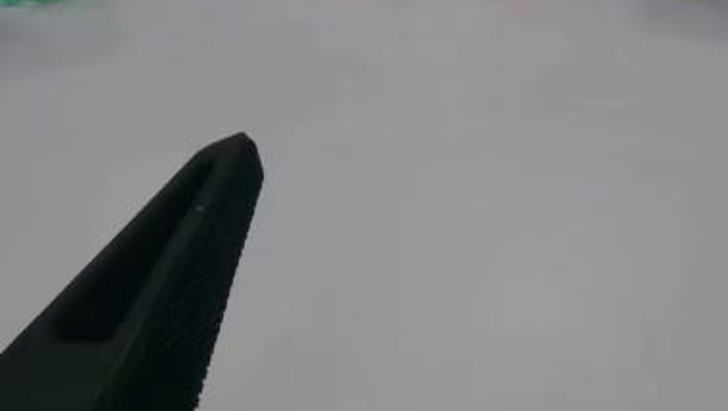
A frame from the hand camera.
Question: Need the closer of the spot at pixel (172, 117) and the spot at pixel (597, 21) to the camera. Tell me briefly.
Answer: I'd say the spot at pixel (172, 117).

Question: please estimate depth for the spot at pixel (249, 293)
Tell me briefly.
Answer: Roughly 27.5 centimeters from the viewpoint.

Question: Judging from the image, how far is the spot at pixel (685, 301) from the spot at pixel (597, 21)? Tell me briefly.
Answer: My estimate is 23.9 centimeters.

